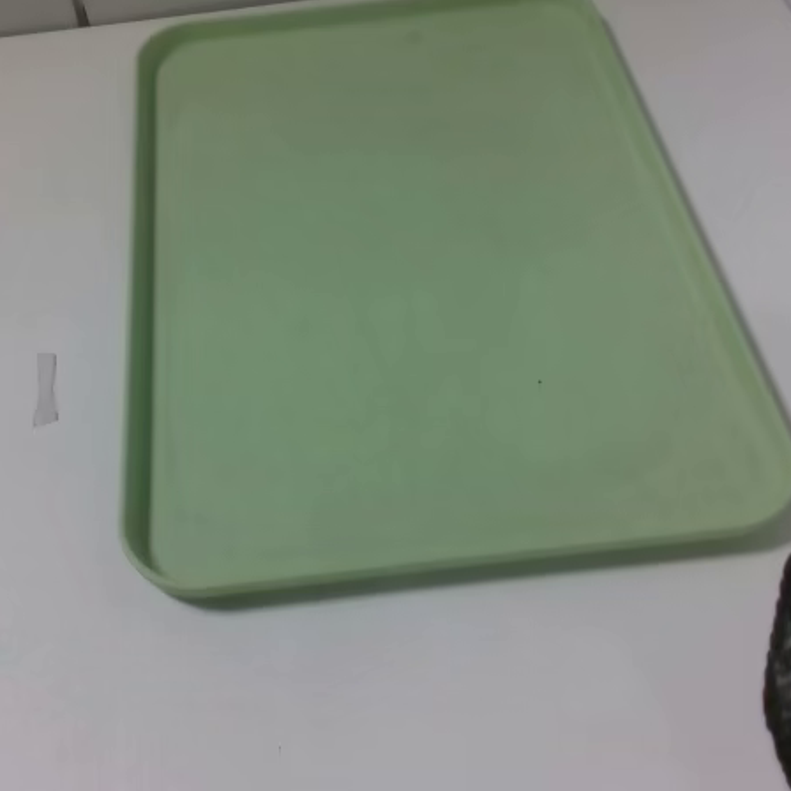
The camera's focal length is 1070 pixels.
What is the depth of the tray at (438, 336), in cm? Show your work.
Real size ≈ 26.7 cm
Edges: (133, 317), (705, 251)
Size in pixels = sqrt((705 - 133)^2 + (317 - 251)^2) = 576 px
Depth = focal length * real size / size in pixels = 1070 * 26.7 / 576 = 49.6 cm
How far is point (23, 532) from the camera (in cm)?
43.5
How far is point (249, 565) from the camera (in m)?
0.419
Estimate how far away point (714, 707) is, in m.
0.378
